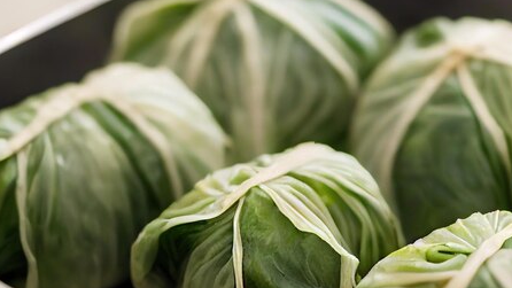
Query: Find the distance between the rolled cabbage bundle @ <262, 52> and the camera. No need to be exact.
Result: 0.54 m.
